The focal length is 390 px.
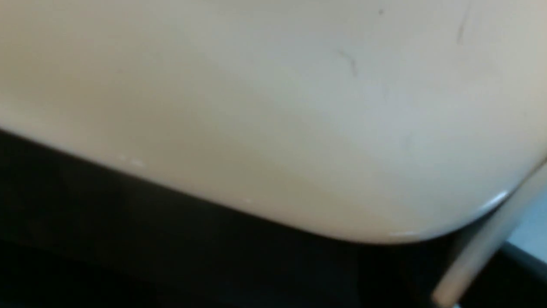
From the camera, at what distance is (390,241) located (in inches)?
3.58

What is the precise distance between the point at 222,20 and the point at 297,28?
1.5 cm

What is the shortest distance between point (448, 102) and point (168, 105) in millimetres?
63

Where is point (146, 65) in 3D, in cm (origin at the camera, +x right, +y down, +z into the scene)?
(-2.3, -1.6, 7.4)

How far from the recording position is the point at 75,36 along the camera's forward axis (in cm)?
6.9

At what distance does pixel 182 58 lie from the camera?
0.246ft

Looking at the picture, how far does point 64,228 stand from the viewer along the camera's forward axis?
0.09 meters

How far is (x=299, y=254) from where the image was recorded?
0.372ft

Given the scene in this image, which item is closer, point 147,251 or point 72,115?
point 72,115

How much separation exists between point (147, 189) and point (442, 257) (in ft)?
0.23

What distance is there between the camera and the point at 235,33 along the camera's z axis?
0.08 metres

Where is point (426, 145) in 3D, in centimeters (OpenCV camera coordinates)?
(3.6, -0.2, 9.2)

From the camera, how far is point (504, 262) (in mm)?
90

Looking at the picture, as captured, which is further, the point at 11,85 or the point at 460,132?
the point at 460,132

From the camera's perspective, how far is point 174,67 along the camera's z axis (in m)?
0.07

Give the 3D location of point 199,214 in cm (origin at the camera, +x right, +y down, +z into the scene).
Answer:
(-1.8, 1.5, 9.7)

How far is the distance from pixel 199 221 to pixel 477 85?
0.244 feet

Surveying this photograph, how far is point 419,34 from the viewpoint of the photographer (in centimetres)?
8.7

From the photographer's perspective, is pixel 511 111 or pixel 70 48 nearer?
pixel 70 48

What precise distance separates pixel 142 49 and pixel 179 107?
1.2cm
